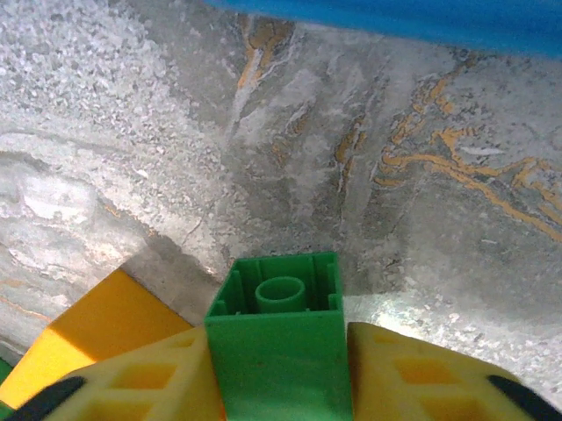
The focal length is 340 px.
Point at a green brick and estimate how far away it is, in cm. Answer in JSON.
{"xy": [274, 320], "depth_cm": 7.6}
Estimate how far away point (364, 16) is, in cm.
8.2
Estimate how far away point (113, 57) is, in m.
0.09
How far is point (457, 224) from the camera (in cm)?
9.6
